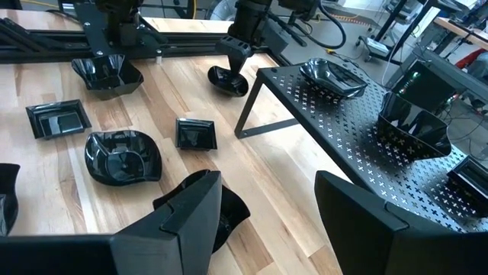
Relative to where the jaws point in the wrist view, the plate at column 229, row 210 is 14 cm down.
As far as I can tell, the plate at column 229, row 210 is 31 cm from the camera.
Lining my fingers up with the plate at column 229, row 210 takes a sideways move of 3 cm left.
